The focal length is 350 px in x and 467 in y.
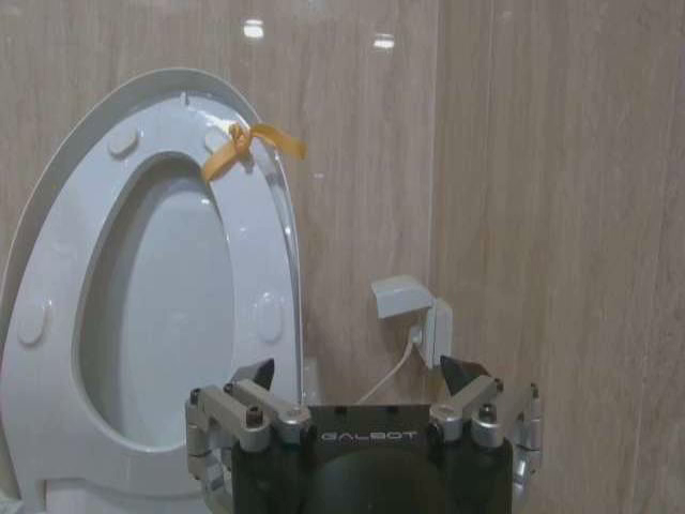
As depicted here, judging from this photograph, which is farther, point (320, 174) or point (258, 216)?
point (320, 174)

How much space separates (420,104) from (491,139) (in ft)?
0.864

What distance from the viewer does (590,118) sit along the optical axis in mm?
362

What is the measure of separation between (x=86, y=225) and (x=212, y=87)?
0.698ft

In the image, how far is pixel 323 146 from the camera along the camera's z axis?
76.2 centimetres

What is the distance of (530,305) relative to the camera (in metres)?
0.448

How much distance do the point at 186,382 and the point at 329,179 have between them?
1.410 ft

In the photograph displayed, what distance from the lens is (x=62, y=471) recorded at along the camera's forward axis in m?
0.429

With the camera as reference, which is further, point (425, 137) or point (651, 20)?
point (425, 137)

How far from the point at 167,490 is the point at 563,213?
0.547 m

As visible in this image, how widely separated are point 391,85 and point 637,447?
646mm

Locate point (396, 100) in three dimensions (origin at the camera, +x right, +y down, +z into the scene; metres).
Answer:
(0.115, -0.269, 0.771)

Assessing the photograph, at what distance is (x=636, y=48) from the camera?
31.3cm

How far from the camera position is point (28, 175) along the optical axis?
0.716 meters

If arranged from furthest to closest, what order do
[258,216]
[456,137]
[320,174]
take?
1. [320,174]
2. [456,137]
3. [258,216]

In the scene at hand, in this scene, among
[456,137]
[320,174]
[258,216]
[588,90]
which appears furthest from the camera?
[320,174]

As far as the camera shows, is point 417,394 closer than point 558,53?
No

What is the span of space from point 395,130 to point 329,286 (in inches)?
11.92

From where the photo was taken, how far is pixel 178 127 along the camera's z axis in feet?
1.545

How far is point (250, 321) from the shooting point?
1.409ft

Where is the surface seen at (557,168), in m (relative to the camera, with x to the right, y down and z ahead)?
(0.253, -0.082, 0.408)

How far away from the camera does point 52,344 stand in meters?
0.411

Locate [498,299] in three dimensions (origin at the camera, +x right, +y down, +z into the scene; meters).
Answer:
(0.232, 0.044, 0.520)
